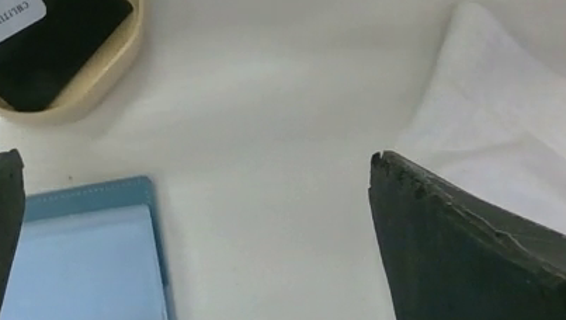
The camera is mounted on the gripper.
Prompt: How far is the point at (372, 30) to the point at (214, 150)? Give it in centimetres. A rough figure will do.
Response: 12 centimeters

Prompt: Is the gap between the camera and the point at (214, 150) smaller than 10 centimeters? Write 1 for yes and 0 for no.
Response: 0

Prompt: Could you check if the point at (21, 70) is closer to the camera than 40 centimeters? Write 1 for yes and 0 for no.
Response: 1

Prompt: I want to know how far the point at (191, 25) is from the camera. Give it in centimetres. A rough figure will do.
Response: 34 centimeters

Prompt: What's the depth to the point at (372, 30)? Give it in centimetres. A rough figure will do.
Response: 36 centimeters

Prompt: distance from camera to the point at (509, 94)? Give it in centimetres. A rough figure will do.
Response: 36 centimeters

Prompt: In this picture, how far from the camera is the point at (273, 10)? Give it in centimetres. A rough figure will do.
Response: 35 centimeters

